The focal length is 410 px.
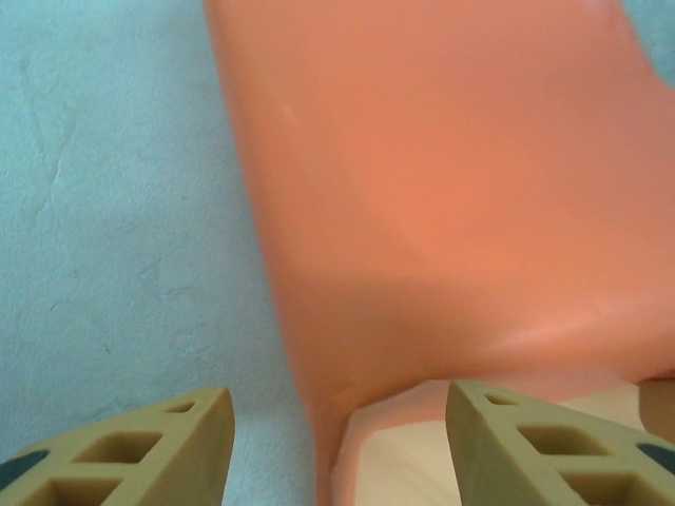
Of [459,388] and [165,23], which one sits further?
[165,23]

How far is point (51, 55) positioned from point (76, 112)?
0.03 m

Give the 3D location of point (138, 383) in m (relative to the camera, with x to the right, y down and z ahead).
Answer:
(-0.075, 0.051, 0.157)

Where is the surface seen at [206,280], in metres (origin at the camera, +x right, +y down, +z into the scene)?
(-0.053, 0.013, 0.172)

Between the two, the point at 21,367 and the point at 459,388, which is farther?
the point at 21,367

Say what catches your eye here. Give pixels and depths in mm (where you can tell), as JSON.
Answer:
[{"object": "gift box", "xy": [409, 462], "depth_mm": 163}, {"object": "paper", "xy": [422, 190]}]

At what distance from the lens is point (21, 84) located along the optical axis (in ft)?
0.59

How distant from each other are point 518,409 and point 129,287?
14.9 centimetres

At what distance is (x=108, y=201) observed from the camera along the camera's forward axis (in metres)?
0.17

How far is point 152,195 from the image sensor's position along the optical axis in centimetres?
17.7

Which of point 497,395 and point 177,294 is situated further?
point 177,294

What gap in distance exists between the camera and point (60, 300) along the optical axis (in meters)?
0.16

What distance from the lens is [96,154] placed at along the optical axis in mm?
178

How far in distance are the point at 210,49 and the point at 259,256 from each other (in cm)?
10.9

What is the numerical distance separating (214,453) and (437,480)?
0.12 m

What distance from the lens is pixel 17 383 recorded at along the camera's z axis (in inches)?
5.92

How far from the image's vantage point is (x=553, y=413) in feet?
0.24

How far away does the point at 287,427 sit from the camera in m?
0.16
